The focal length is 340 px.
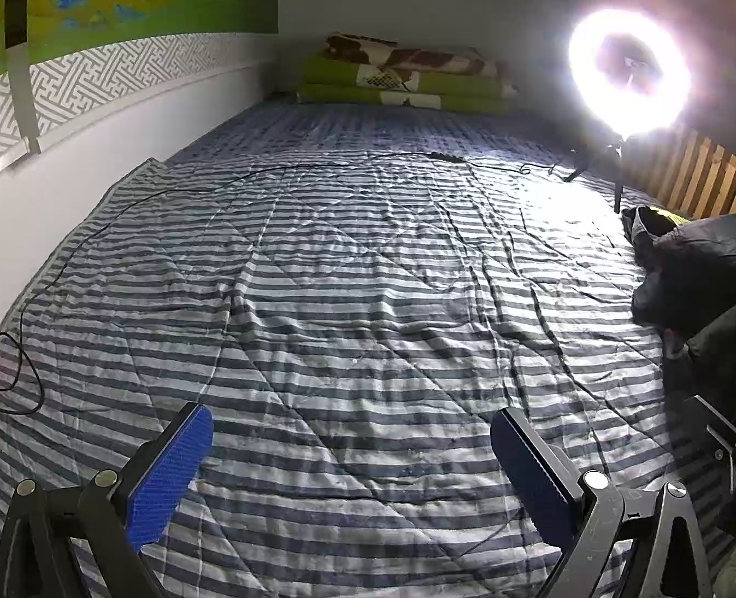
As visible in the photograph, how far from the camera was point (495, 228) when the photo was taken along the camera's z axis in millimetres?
450

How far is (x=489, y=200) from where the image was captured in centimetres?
51.0

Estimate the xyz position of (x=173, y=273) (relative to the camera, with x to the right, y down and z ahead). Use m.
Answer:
(-0.252, -0.034, 0.381)

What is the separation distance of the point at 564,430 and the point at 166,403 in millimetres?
354

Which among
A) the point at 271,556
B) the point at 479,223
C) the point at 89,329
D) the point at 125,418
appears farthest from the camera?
the point at 479,223

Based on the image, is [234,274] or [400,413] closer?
[400,413]

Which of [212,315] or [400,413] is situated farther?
[212,315]

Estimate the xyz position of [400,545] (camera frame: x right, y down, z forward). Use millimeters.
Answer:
(24, 167, 182)

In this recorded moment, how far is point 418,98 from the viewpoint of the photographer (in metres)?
1.05

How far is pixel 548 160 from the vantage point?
688 mm

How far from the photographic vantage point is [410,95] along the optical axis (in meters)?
1.05

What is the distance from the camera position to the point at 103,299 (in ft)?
1.15

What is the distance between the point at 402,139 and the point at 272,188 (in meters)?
0.39

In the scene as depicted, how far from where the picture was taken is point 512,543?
0.17 metres

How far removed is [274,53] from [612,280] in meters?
1.50

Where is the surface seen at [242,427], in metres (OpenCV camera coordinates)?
(-0.102, 0.106, 0.247)

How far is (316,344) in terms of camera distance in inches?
12.19

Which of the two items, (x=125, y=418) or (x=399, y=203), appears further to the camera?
(x=399, y=203)

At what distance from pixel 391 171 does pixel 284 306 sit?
0.37m

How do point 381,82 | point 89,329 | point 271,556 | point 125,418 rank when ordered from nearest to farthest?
1. point 271,556
2. point 125,418
3. point 89,329
4. point 381,82

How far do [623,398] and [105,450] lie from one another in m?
0.49

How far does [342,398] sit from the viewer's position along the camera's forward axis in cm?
27.0

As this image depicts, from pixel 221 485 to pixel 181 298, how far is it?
231 mm
